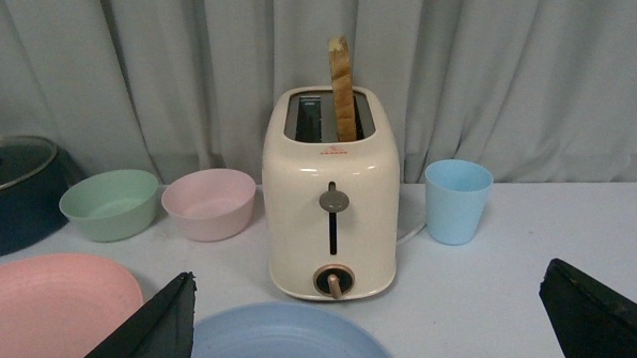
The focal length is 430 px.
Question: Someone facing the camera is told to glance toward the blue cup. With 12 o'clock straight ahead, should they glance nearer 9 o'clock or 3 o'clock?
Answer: 9 o'clock.

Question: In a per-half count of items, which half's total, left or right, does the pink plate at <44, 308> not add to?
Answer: Right.

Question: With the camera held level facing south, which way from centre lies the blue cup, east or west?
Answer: West.

